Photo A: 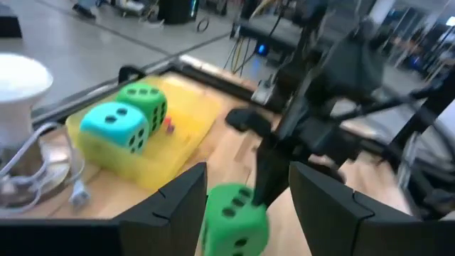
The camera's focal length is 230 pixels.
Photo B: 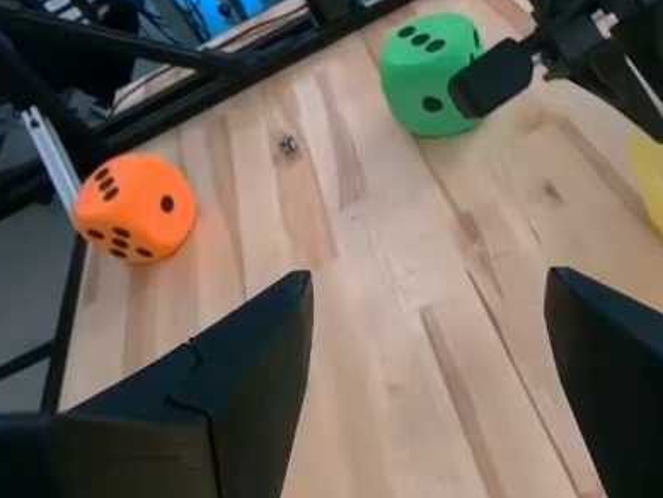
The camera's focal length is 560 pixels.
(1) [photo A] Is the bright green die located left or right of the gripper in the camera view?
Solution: left
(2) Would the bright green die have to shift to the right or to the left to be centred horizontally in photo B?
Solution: left
